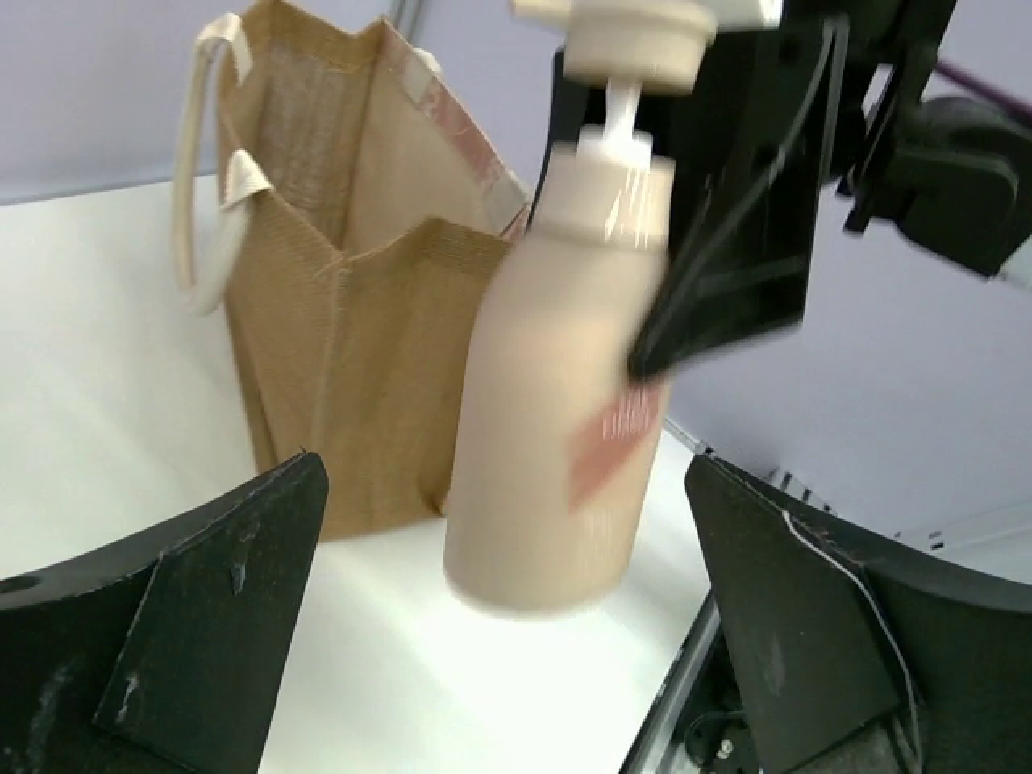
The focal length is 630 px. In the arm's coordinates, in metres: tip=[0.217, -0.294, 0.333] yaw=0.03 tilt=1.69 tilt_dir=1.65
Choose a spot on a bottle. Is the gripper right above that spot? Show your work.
Bottle: pixel (555, 418)
Where the gripper would land: below the image
Gap right in the image: about 0.021 m
Gap up in the image: about 0.041 m
Image right, in the arm's axes = (cos(yaw), sin(yaw)) = (cos(0.03), sin(0.03)) = (1.000, 0.030)
Image up, in the arm's axes = (-sin(yaw), cos(yaw)) = (-0.030, 1.000)
Move = gap right * image right + gap up * image up = 0.021 * (1.000, 0.030) + 0.041 * (-0.030, 1.000) = (0.020, 0.042) m
Goal = tip + move = (0.217, -0.294) + (0.020, 0.042) = (0.237, -0.252) m
Length of the move = sqrt(0.020^2 + 0.042^2) = 0.047 m
Lined up (within 0.02 m)? 0.047 >= 0.02, so no
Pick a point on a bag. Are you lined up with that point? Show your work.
Bag: pixel (347, 323)
Where the gripper would land: below the image
Gap right in the image: about -0.047 m
Gap up in the image: about 0.162 m
Image right, in the arm's axes = (cos(yaw), sin(yaw)) = (cos(0.03), sin(0.03)) = (1.000, 0.030)
Image up, in the arm's axes = (-sin(yaw), cos(yaw)) = (-0.030, 1.000)
Move = gap right * image right + gap up * image up = -0.047 * (1.000, 0.030) + 0.162 * (-0.030, 1.000) = (-0.052, 0.161) m
Goal = tip + move = (0.217, -0.294) + (-0.052, 0.161) = (0.165, -0.133) m
Length of the move = sqrt((-0.052)^2 + 0.161^2) = 0.169 m
Lined up (within 0.02 m)? 0.169 >= 0.02, so no
